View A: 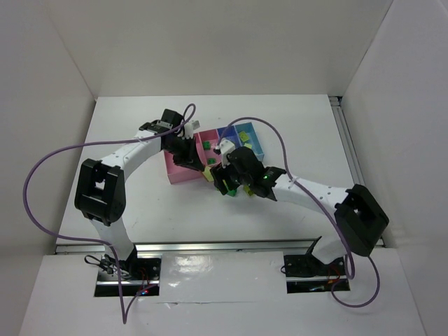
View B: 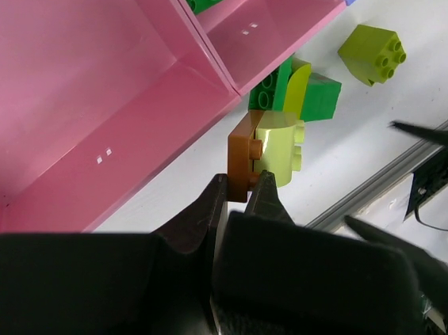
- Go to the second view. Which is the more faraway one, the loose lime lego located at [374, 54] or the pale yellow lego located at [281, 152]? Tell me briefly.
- The loose lime lego is further.
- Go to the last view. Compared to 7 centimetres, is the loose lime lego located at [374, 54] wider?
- Nope.
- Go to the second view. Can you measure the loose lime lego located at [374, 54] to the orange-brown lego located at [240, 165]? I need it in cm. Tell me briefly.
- Roughly 17.9 centimetres in a straight line.
